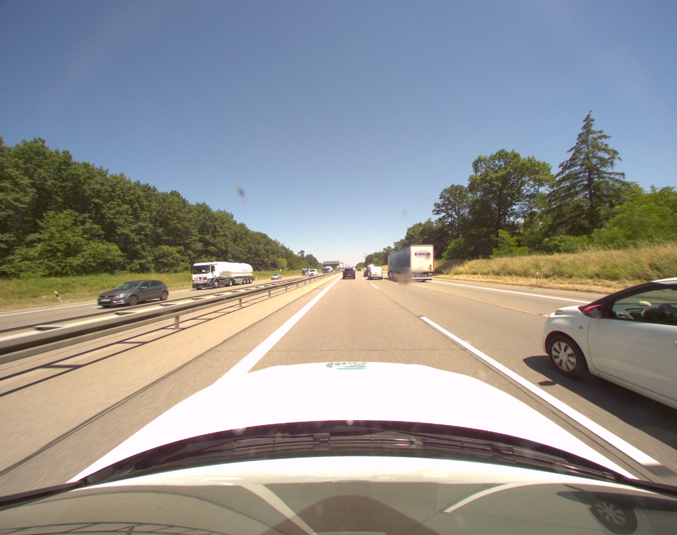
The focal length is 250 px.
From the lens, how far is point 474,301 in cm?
1144

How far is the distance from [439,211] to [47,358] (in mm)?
65513

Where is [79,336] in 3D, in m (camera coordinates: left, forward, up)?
(4.13, 3.97, -1.09)

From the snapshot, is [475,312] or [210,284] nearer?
[475,312]

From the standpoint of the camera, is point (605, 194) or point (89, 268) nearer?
point (605, 194)

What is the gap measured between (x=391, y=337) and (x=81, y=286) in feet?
107

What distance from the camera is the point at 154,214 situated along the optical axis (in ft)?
160

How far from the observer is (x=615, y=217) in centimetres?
1906

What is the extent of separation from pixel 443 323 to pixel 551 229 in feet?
93.0

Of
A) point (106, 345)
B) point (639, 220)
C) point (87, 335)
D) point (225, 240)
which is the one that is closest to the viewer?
point (87, 335)

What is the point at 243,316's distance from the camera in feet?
28.4

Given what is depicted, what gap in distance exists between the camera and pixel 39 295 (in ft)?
67.7

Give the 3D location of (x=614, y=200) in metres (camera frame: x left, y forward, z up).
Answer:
(-26.22, 24.49, 6.26)

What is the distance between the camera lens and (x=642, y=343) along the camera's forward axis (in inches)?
102

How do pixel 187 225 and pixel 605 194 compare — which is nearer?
pixel 605 194

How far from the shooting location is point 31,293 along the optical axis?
66.6 ft

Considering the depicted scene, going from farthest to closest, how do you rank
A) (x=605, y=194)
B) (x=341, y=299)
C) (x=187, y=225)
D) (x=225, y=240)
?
(x=225, y=240) > (x=187, y=225) > (x=605, y=194) > (x=341, y=299)

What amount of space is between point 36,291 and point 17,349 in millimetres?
26903

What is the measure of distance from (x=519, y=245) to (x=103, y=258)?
59.4 meters

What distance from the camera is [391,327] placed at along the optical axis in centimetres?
656

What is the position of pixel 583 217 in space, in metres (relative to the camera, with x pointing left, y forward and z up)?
(-23.20, 24.42, 4.61)

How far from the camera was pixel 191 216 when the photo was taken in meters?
63.1

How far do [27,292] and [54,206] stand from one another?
28190 mm
